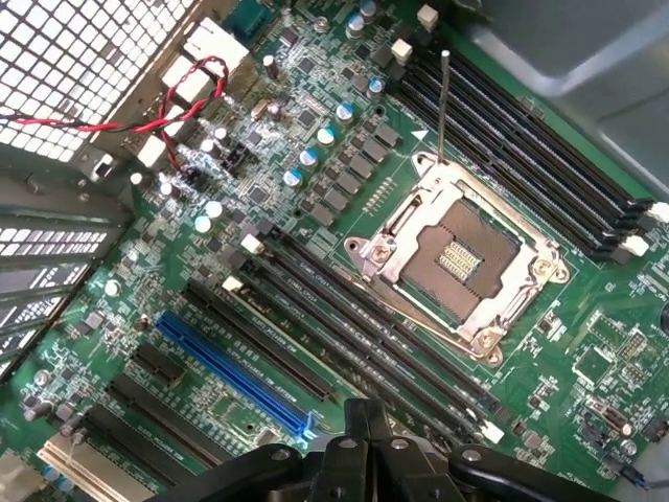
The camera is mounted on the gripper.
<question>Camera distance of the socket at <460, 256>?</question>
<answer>About 21.3 cm</answer>
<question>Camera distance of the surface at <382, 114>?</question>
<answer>About 21.0 cm</answer>
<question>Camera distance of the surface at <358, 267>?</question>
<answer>About 21.1 cm</answer>
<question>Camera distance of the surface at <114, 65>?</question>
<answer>About 15.4 cm</answer>
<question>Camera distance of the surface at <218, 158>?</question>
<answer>About 20.9 cm</answer>
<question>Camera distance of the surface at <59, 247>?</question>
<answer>About 16.6 cm</answer>
